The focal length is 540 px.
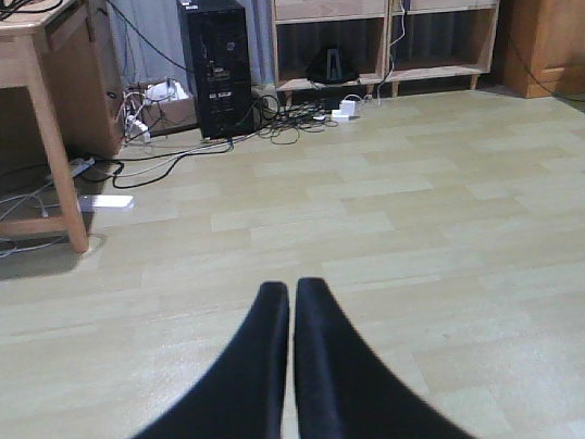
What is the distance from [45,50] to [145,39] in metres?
1.45

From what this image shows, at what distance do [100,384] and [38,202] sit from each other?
1.01m

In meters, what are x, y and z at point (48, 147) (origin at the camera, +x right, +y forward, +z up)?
(-0.709, 1.565, 0.211)

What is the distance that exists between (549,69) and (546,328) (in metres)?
1.84

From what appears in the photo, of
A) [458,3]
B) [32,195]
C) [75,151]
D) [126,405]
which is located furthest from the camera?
[458,3]

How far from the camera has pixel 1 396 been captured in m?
1.28

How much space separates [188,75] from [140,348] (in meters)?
1.59

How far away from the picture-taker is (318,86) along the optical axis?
2.78 metres

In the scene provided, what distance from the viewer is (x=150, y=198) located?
2041 mm

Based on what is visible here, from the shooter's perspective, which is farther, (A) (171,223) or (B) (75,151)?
(B) (75,151)

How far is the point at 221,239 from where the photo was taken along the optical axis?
178.4cm

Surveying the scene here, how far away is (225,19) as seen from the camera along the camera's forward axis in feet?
7.30

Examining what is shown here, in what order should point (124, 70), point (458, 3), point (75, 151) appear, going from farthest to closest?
point (124, 70), point (458, 3), point (75, 151)

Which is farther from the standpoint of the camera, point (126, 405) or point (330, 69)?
point (330, 69)

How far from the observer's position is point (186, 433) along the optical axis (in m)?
0.07

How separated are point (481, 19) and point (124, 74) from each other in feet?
6.40

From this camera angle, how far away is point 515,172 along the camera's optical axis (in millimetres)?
2113

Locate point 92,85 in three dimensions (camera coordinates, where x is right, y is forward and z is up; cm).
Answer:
(-83.0, 222.1, 56.0)

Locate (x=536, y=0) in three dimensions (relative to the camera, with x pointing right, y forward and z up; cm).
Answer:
(118.8, 257.5, 106.8)

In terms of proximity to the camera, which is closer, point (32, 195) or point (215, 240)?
point (215, 240)

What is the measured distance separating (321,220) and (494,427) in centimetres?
88.4

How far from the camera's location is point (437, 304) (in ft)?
4.83

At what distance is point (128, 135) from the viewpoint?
2.53 m
